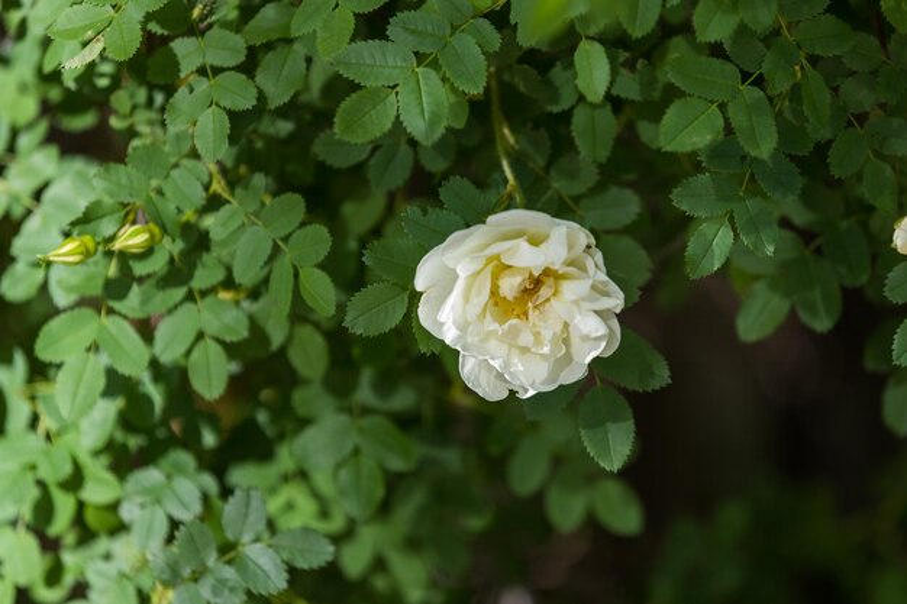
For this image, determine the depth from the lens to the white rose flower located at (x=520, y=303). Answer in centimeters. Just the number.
38.0

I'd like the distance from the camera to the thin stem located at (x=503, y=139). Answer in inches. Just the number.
17.0

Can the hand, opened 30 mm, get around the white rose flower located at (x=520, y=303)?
no

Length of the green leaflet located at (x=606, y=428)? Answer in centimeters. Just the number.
2.2

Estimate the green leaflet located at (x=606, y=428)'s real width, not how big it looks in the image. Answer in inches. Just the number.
0.5

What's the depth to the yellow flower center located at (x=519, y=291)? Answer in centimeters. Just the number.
37.8

